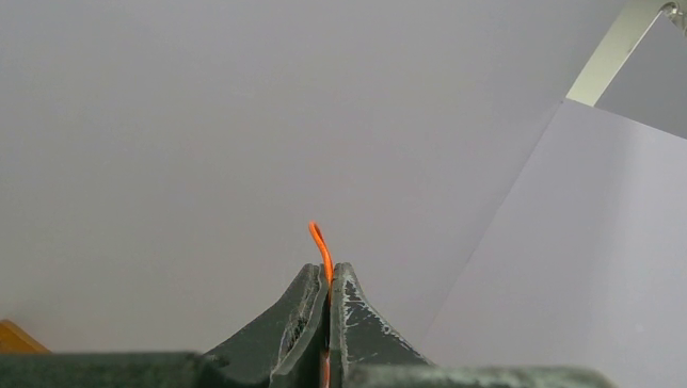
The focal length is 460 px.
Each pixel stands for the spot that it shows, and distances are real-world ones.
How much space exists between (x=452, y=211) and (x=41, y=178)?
0.673 m

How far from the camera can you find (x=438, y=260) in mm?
938

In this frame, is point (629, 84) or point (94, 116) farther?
point (629, 84)

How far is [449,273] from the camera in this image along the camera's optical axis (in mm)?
977

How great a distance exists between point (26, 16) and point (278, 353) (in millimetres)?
529

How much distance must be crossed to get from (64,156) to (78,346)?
0.920 ft

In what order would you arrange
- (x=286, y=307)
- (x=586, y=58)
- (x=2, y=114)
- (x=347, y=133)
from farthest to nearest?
(x=586, y=58) > (x=347, y=133) > (x=2, y=114) > (x=286, y=307)

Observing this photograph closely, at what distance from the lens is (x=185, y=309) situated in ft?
2.270

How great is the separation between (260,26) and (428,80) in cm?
28.9

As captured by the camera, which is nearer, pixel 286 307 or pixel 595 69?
pixel 286 307

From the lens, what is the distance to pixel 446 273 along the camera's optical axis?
0.971 metres

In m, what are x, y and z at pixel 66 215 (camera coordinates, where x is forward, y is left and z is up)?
(0.553, 0.331, -0.026)

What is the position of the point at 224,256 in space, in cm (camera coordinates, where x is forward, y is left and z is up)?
(68.5, 17.6, -9.3)

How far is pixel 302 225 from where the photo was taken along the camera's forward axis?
73.0cm

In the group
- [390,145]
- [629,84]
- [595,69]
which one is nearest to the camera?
[390,145]

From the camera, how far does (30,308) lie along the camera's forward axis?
579mm

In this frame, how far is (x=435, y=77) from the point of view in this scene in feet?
2.422

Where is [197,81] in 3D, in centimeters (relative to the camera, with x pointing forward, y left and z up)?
(56.1, 17.7, 13.7)

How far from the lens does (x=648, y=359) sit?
0.692 meters

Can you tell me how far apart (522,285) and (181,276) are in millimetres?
626

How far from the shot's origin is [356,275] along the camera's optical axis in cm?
83.9

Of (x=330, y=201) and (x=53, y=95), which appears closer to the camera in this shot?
(x=53, y=95)

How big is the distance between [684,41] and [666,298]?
0.790 meters
